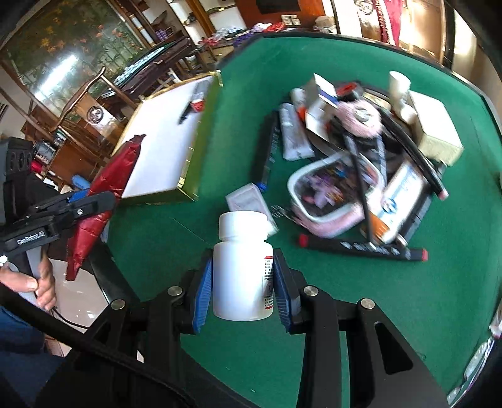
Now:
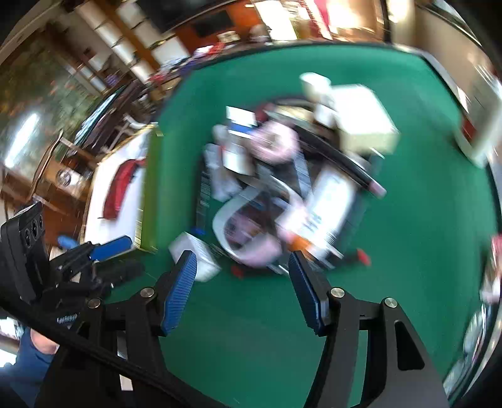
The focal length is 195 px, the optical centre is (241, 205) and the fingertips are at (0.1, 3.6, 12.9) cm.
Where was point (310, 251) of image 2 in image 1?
[380, 233]
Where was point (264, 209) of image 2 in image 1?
[346, 176]
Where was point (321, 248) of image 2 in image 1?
[391, 231]
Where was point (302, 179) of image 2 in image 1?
[382, 163]
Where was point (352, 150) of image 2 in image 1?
[423, 151]
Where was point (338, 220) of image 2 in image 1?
[408, 211]
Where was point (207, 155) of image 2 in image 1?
[284, 113]
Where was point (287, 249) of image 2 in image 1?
[361, 226]
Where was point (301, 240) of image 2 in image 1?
[376, 219]
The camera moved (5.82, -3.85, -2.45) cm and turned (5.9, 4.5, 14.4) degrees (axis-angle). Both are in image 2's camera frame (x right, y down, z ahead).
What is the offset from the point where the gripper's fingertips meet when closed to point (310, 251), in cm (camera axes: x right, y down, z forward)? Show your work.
Match in image 1: (380, 233)
Lens distortion: too large to triangulate
Depth by eye ~ 18.6 cm
Right of the camera ~ 7.1 cm
Down from the camera ~ 4.7 cm
Offset = (right, down, depth) - fingertips = (7.1, 4.7, 18.6) - (0.1, 3.6, 12.9) = (7.0, 1.1, 5.7) cm
Is that point where the fingertips would close? no
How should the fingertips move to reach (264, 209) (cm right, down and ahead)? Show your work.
Match in image 1: (346, 176)
Lens distortion: too large to triangulate
Depth by eye ~ 21.0 cm
Right of the camera = (x - centre x) * depth / focal length = (264 - 241) * 21.0 / 195 = 2.5 cm
Down from the camera = (y - centre y) * depth / focal length = (209 - 205) * 21.0 / 195 = 0.4 cm
Offset = (right, down, depth) - fingertips = (2.5, 0.4, 21.0) - (0.1, 3.6, 12.9) = (2.4, -3.2, 8.1) cm
Is that point where the fingertips would close? no
